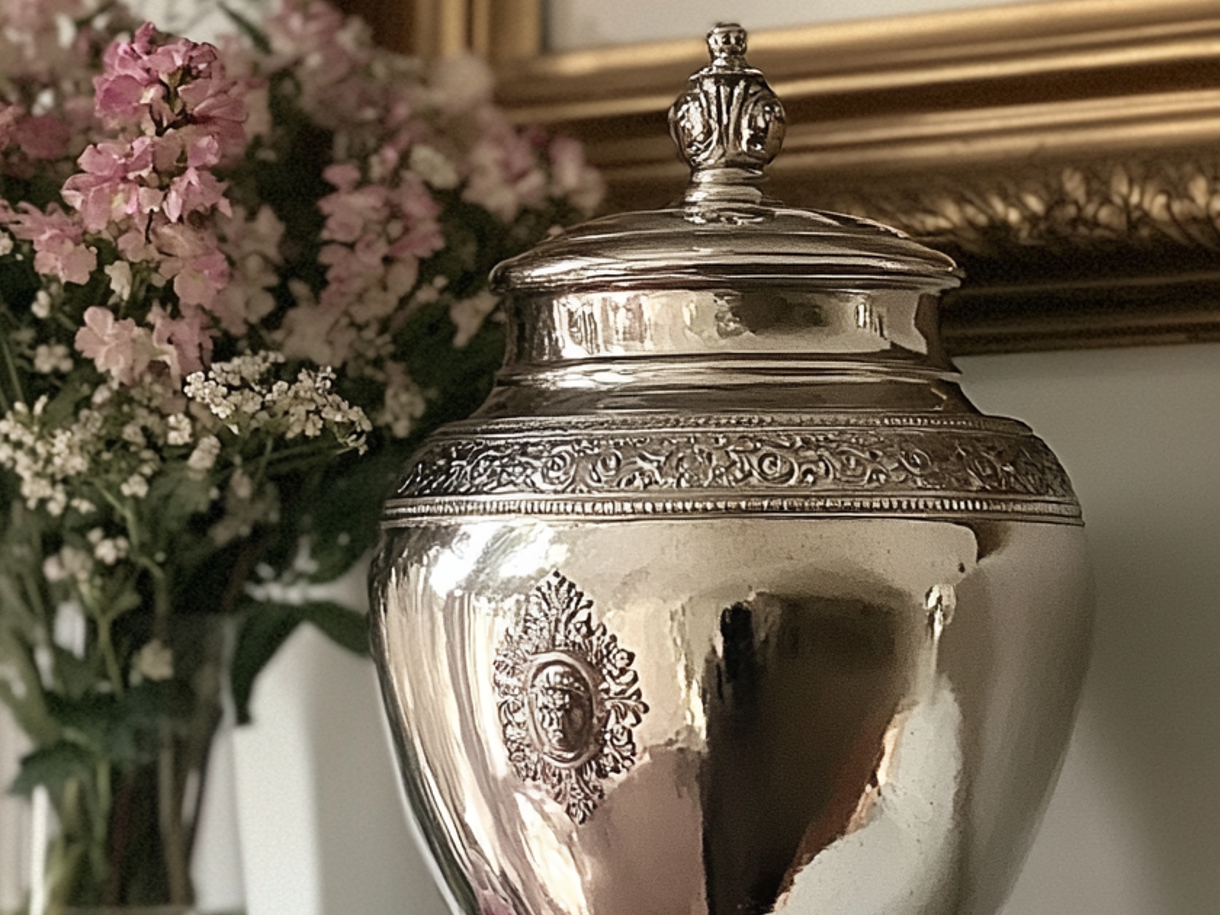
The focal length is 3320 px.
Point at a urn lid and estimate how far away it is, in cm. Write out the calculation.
Position in the image: (725, 209)
Endpoints: (493, 272), (944, 254)
Span in the image = √((944 - 493)² + (272 - 254)²) = 451 px
True span ≈ 14.1 cm
Depth = focal length × true span / span in the image = 3320 × 14.1 / 451 = 103.8 cm
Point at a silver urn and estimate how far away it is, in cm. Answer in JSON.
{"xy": [729, 677], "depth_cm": 97.4}
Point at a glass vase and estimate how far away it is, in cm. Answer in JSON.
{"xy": [115, 901], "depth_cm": 119.5}
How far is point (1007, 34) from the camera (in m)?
1.185
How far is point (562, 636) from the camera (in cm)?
98.3
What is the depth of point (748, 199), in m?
1.058
